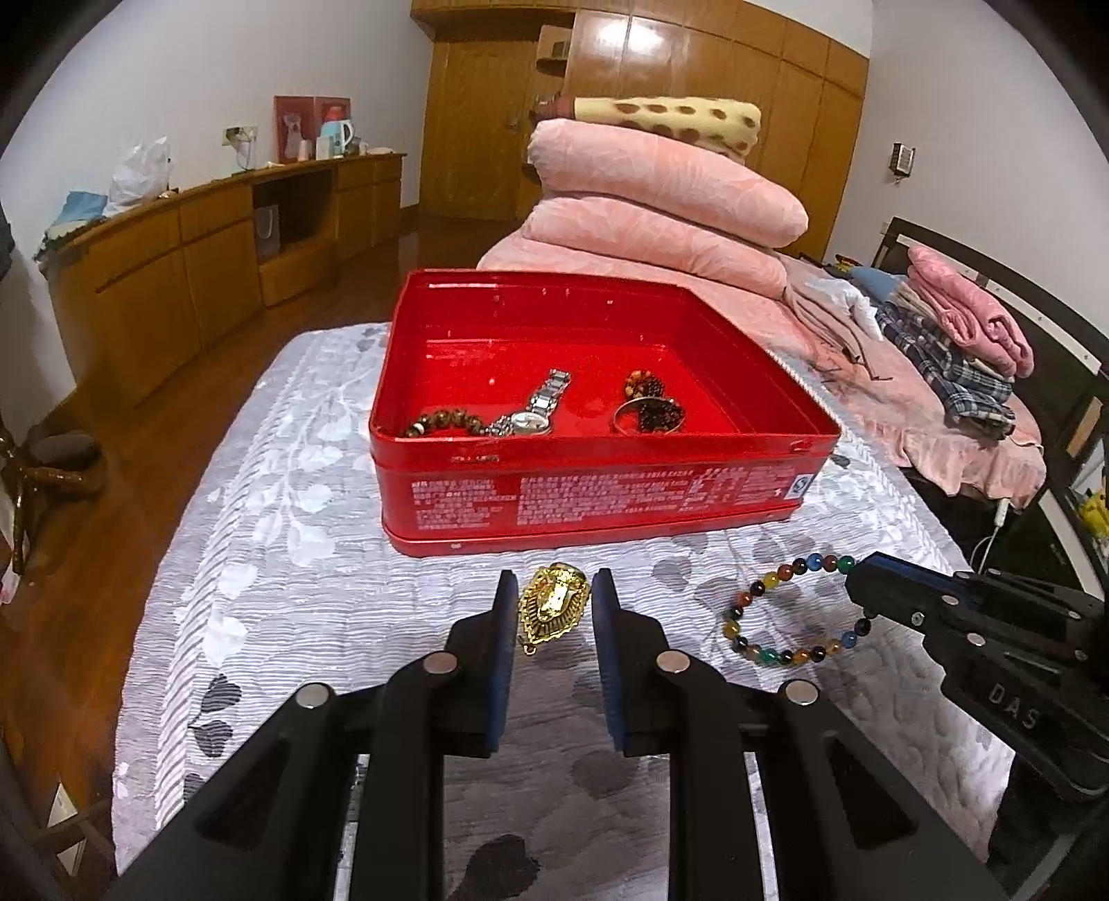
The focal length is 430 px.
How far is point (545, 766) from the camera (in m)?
0.13
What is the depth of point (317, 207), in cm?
158.7
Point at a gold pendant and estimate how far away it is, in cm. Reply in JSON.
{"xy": [552, 601], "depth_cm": 12.5}
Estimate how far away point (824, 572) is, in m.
0.21
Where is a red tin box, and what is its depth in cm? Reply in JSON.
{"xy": [475, 342], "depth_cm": 35.7}
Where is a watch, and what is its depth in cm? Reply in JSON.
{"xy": [533, 421], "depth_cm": 26.6}
